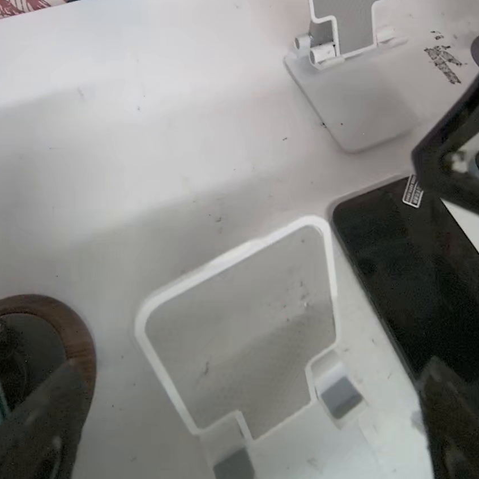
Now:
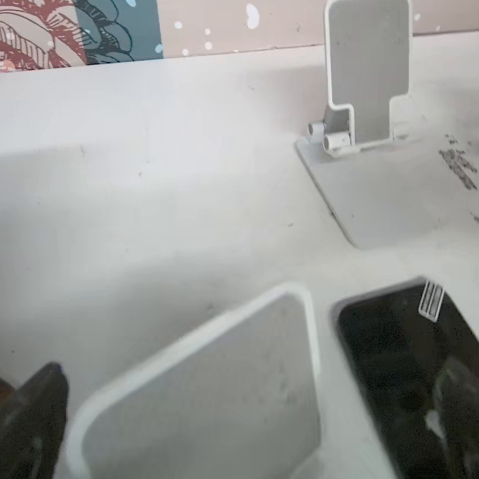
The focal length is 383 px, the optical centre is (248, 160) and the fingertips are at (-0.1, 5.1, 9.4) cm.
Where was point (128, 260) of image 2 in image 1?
[141, 189]
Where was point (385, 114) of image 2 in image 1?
[368, 21]
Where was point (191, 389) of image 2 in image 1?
[226, 292]
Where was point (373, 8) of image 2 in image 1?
out of view
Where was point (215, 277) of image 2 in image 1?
[221, 193]
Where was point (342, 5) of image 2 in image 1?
out of view
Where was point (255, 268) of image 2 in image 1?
[257, 182]
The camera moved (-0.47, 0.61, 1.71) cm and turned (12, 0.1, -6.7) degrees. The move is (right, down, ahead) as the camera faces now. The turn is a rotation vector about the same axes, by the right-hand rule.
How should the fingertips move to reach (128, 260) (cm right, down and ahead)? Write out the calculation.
Same point in image 1: (141, 189)
Lens distortion: small
Without the rotation = (141, 189) rotated by (-12, -0.1, 6.7) degrees = (129, 259)
Parallax in x = 129 - 128 = 1 px, too small to triangulate
Depth by eye ~ 24.3 cm
Right of the camera ~ -7.7 cm
Down from the camera ~ 5.9 cm
Offset = (right, down, depth) - fingertips = (-7.7, 5.9, 24.3) - (-0.1, 5.1, 9.4) = (-7.6, 0.8, 14.9) cm
Would the fingertips close on that exact spot? no
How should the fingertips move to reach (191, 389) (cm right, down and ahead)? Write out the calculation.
Same point in image 1: (226, 292)
Lens distortion: small, but non-square pixels can throw off triangulation
Depth by eye ~ 8.6 cm
Right of the camera ~ -1.3 cm
Down from the camera ~ 4.8 cm
Offset = (right, down, depth) - fingertips = (-1.3, 4.8, 8.6) - (-0.1, 5.1, 9.4) = (-1.2, -0.3, -0.8) cm
Would the fingertips close on that exact spot? yes
